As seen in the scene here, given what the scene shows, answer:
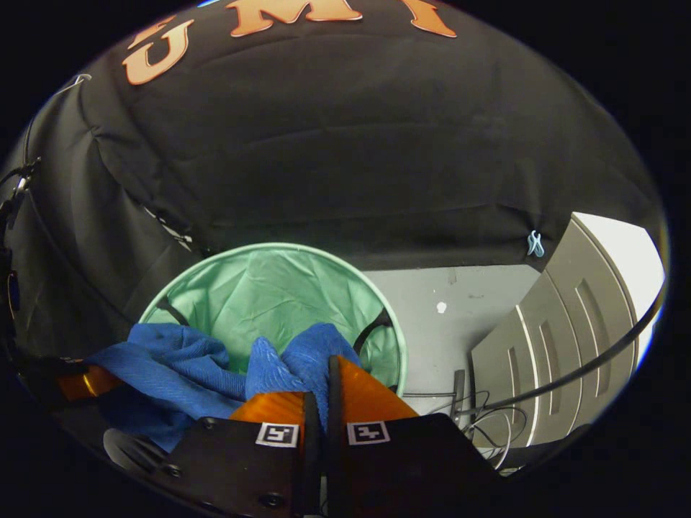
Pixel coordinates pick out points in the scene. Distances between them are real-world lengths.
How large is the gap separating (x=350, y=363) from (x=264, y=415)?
72 mm

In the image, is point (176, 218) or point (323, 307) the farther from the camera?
point (176, 218)

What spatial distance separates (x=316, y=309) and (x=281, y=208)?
0.527 metres

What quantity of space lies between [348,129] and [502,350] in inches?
32.89

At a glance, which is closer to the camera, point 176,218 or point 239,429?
point 239,429

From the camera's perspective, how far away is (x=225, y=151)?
1.969 feet

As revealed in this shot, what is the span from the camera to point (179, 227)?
80.2cm

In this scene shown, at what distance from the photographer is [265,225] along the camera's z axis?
0.897 meters

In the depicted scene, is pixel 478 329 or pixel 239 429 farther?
pixel 478 329

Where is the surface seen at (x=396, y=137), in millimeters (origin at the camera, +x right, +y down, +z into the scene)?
(176, -442, 636)

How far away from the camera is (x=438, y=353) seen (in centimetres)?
87.6

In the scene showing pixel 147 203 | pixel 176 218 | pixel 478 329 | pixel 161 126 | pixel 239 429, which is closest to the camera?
pixel 239 429

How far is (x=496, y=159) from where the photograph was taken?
2.271ft

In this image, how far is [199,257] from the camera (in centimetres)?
90.0

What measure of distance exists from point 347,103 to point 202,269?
625 mm

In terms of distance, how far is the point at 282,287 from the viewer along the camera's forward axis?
456 mm

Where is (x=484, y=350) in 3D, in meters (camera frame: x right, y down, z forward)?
(0.459, 0.325, 0.593)

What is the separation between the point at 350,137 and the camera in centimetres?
62.7

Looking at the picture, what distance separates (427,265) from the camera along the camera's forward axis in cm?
120.5

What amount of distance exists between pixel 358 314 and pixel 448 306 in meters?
0.850

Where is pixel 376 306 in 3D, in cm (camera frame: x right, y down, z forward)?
(4.6, 7.9, 33.4)

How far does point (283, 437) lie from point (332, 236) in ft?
3.102

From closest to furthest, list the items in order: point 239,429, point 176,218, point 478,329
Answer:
1. point 239,429
2. point 176,218
3. point 478,329
